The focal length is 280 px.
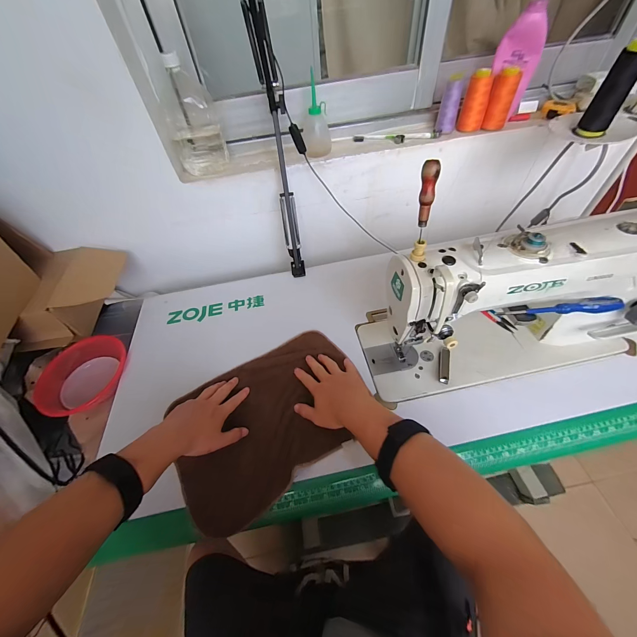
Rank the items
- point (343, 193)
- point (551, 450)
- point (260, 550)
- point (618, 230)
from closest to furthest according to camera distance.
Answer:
point (618, 230) < point (551, 450) < point (343, 193) < point (260, 550)

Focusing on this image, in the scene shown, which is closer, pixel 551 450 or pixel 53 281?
pixel 551 450

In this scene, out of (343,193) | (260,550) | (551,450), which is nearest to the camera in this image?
(551,450)

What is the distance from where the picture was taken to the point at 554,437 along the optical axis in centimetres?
43.0

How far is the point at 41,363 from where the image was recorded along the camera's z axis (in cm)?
57.5

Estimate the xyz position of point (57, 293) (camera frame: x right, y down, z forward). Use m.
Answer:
(-0.586, -0.056, 0.628)

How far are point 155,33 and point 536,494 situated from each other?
1.543m

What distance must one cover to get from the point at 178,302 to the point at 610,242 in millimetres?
771

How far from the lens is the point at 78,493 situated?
0.860 feet

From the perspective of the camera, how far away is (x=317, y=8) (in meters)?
0.647

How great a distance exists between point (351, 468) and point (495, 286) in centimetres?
33.4

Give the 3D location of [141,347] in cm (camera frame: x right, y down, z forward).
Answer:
(-37.3, 6.0, 58.7)

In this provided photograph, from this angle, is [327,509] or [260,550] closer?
[327,509]

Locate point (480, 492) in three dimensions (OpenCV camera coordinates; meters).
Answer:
(0.147, 0.157, 0.253)

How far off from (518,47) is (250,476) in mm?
955

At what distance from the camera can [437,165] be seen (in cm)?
31.4

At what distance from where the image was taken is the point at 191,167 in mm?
630

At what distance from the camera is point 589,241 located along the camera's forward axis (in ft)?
1.234

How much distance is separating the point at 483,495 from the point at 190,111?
2.647 feet

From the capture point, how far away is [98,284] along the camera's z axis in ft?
2.360

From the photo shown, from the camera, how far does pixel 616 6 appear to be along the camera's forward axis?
61.2cm

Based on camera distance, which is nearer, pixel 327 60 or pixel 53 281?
pixel 53 281

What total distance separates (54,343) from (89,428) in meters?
0.210
